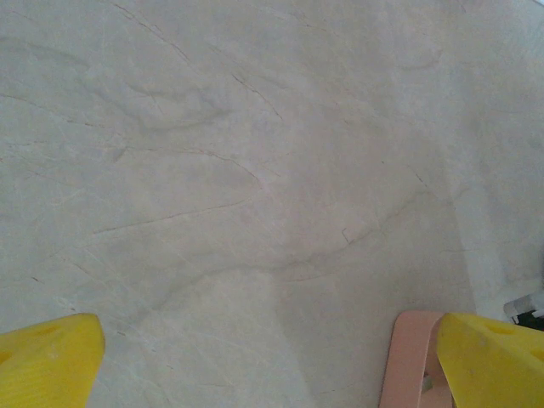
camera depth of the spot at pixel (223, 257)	0.238 m
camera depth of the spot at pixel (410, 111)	0.317 m
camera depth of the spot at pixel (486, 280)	0.337 m
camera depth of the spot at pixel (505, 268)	0.349 m
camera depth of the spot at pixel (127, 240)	0.216 m
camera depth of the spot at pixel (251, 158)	0.253 m
